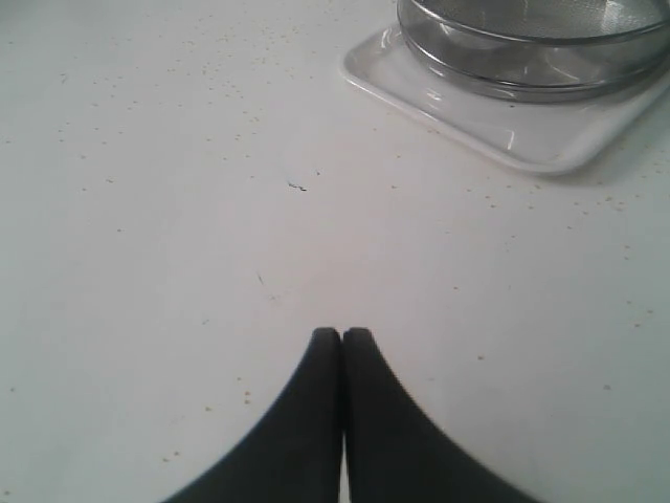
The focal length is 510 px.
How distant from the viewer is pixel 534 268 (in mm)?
251

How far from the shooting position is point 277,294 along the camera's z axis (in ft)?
0.84

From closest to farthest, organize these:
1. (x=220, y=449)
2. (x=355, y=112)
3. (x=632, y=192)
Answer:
(x=220, y=449), (x=632, y=192), (x=355, y=112)

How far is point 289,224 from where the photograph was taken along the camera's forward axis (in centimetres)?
28.8

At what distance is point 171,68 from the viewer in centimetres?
42.4

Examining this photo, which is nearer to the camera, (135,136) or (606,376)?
(606,376)

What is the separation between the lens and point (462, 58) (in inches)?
13.19

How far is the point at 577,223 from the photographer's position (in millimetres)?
268

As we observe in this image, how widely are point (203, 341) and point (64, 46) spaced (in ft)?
1.20

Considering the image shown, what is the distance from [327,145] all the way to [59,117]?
21.2 centimetres

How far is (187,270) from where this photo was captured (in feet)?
0.90

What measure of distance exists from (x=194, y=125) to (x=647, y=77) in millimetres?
302

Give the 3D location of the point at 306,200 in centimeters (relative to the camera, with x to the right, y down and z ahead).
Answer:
(-1.6, -1.6, 30.1)

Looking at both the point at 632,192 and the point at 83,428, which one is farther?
the point at 632,192

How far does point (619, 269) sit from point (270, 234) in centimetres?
17.5

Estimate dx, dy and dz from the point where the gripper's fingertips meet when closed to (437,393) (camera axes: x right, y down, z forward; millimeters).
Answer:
(41, 36, 92)

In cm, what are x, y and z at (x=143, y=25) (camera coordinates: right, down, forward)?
(-17.5, -18.7, 48.2)

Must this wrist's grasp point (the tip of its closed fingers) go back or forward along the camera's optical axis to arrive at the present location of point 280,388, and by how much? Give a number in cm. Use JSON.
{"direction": "forward", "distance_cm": 10.1}

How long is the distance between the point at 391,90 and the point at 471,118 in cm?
6.3

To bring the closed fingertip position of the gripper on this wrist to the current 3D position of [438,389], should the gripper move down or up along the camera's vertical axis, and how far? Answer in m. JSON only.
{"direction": "down", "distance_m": 0.034}

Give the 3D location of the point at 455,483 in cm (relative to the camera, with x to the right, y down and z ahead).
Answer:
(1.5, 3.0, 6.2)

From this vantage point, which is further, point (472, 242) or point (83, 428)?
point (472, 242)

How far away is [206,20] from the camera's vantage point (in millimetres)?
475

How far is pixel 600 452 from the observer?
7.48 inches

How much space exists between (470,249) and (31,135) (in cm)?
32.1

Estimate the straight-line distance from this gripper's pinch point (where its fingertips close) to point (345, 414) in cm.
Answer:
3.0

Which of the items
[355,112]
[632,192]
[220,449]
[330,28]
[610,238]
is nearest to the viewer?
[220,449]
